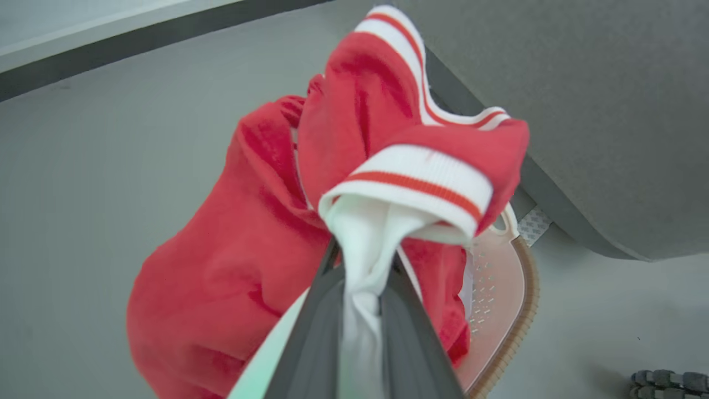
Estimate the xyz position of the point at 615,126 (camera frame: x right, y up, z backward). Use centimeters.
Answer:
(27.9, 9.2, -27.6)

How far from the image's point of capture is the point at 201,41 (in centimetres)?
50.1

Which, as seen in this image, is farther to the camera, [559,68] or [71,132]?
[71,132]

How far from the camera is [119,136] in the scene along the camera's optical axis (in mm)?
409

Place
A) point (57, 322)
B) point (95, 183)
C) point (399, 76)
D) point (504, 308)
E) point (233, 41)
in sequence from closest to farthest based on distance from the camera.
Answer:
1. point (399, 76)
2. point (504, 308)
3. point (57, 322)
4. point (95, 183)
5. point (233, 41)

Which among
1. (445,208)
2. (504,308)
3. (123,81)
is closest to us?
(445,208)

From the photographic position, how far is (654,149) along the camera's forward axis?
257 millimetres

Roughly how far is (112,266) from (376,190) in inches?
16.82

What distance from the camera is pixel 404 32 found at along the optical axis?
0.094 meters

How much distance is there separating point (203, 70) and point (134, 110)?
134 millimetres

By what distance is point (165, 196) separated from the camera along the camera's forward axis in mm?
385

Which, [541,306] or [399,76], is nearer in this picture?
[399,76]

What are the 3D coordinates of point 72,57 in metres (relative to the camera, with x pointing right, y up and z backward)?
(-0.456, 0.250, -0.406)

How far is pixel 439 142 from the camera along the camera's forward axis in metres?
0.073

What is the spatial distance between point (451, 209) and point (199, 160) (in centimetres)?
44.4

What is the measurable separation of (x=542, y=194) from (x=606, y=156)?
0.387 feet

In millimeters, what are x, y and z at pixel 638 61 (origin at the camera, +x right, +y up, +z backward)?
(267, 142, -236)

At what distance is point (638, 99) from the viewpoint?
249 millimetres

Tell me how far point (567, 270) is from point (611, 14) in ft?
1.214

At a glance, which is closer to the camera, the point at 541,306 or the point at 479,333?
the point at 479,333

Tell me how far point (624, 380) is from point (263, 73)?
2.594 ft

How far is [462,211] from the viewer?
6.4 cm

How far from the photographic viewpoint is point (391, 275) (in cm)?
7.9
